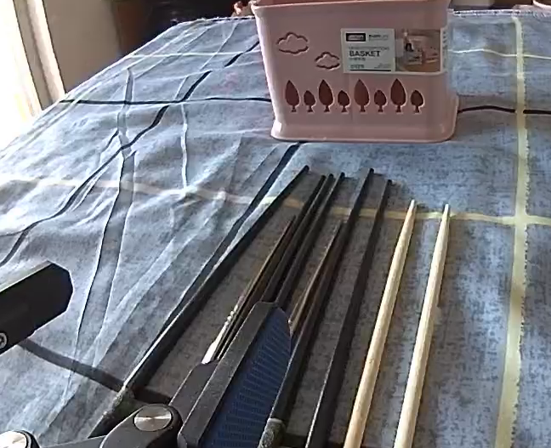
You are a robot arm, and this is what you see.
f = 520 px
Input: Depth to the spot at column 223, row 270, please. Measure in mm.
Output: The camera is 299 millimetres from the spot at column 223, row 270.
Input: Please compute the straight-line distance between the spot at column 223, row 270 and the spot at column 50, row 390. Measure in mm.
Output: Somewhere around 121 millimetres.
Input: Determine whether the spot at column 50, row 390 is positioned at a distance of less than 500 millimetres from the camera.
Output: Yes.
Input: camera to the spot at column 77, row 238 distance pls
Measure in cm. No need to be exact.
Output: It's about 36 centimetres away.
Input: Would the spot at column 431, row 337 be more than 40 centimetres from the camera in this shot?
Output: No.
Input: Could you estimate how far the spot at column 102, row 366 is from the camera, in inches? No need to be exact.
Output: I'd estimate 10 inches.
